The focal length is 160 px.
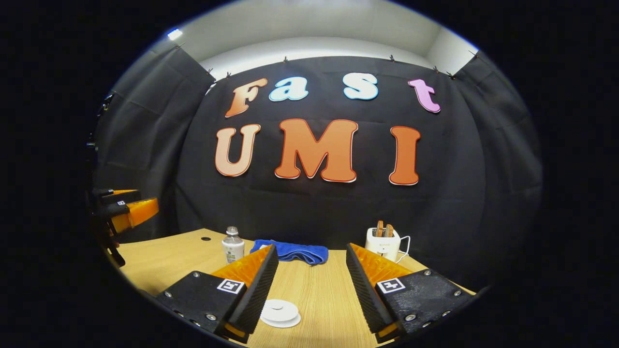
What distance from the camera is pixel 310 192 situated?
25.91 inches

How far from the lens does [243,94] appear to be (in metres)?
0.805

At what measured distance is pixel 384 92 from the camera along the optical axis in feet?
2.036

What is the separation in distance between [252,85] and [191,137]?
0.601 meters

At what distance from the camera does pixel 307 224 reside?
0.661m

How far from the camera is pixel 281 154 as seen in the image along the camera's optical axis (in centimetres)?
69.0

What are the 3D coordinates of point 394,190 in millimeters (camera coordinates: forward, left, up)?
(575, -349, -58)

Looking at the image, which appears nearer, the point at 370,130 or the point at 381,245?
the point at 381,245

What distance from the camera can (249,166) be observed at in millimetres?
712

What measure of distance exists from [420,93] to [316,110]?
626 millimetres

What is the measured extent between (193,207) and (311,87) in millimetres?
1077

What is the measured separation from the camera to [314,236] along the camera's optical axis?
25.93 inches

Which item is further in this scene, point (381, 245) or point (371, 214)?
point (371, 214)

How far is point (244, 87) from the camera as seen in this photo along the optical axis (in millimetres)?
820

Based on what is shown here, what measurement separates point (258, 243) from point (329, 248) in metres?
0.336

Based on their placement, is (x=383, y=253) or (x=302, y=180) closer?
(x=383, y=253)

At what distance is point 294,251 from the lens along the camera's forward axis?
1.791ft

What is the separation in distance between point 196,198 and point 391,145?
1109mm

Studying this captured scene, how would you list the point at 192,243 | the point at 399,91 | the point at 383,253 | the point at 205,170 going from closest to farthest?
the point at 383,253 → the point at 192,243 → the point at 399,91 → the point at 205,170

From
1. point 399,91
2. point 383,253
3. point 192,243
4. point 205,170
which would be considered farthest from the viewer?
point 205,170

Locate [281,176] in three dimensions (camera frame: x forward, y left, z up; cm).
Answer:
(68.2, 13.4, 0.9)

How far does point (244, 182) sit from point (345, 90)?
0.735 m

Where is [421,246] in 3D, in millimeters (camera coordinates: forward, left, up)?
(528, -528, -371)
